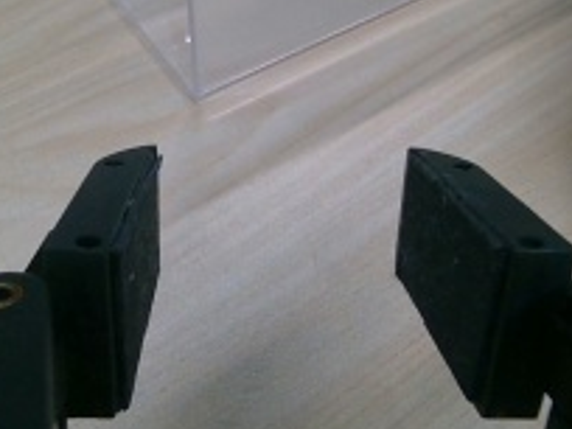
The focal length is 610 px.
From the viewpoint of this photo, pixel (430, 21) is 0.20 m away.
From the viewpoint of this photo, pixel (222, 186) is 0.16 m away.
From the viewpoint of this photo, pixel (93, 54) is 0.18 m away.
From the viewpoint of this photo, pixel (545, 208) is 0.17 m away.
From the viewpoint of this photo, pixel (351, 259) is 0.15 m away.
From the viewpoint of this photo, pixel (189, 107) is 0.18 m away.
